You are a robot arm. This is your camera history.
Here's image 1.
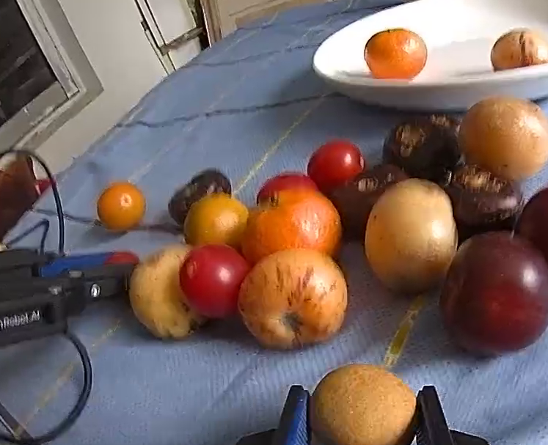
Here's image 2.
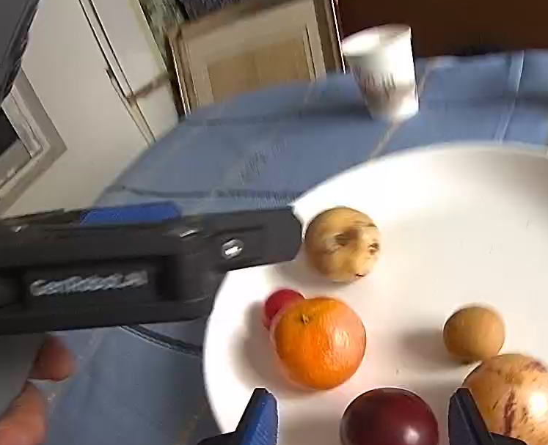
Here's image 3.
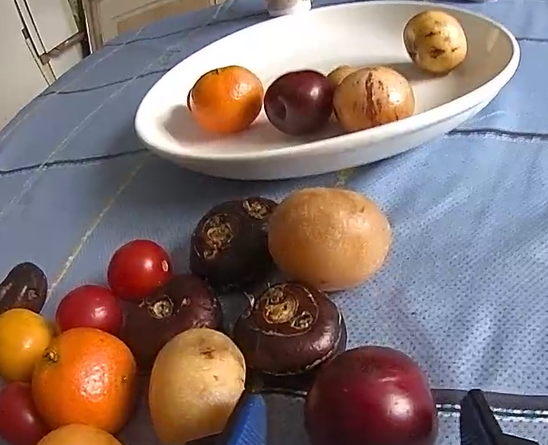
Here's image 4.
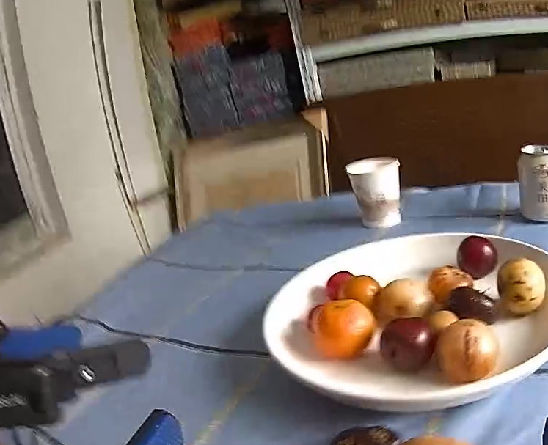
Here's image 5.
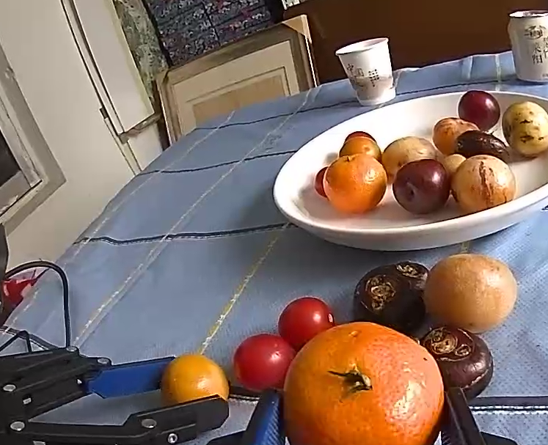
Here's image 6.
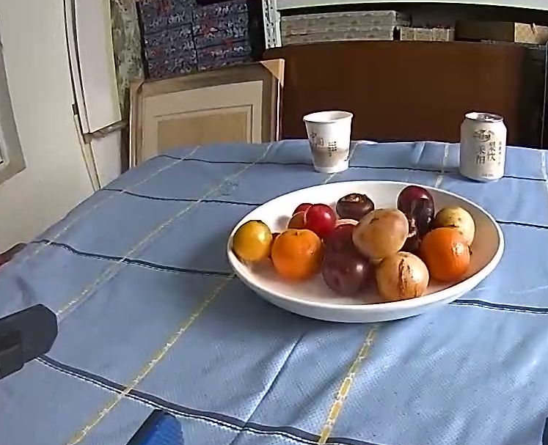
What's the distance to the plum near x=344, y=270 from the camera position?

0.358 m

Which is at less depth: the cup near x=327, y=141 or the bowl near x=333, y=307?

the bowl

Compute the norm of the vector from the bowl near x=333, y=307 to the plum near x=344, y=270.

0.053 m

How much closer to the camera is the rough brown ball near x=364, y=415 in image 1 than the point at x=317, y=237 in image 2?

0.160 m

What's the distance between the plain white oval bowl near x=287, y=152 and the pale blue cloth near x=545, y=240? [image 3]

0.118 m

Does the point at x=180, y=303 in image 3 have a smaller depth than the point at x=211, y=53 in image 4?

yes

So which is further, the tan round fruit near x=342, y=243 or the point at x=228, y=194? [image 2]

the point at x=228, y=194

